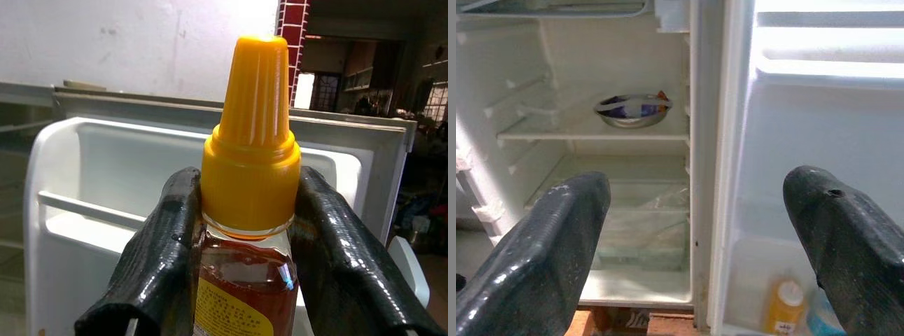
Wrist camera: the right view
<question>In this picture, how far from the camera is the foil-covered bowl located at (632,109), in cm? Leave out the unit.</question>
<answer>56.1</answer>
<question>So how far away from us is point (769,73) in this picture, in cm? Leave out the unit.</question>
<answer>23.9</answer>
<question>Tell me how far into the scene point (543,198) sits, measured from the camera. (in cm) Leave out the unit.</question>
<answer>7.2</answer>
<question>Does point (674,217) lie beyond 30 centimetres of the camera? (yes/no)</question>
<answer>Yes</answer>
